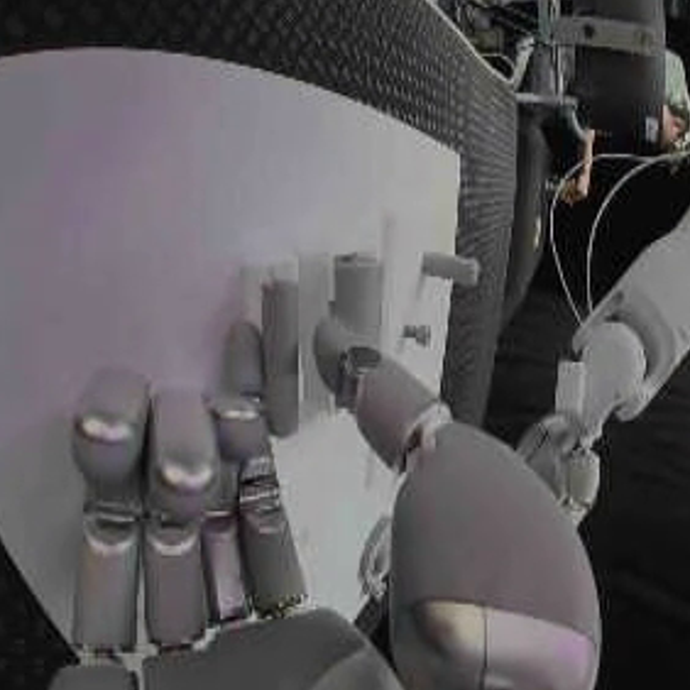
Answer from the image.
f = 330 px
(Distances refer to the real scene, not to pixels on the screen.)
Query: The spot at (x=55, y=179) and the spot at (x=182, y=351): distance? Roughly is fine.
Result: 6 cm.
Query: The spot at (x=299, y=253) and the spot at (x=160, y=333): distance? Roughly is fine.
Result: 7 cm.
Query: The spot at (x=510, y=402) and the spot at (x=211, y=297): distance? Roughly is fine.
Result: 161 cm.
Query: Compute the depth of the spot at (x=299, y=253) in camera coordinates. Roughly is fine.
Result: 15 cm.
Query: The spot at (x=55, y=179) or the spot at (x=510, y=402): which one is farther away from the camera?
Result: The spot at (x=510, y=402).
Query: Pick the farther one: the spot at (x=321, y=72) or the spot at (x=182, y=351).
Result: The spot at (x=321, y=72).
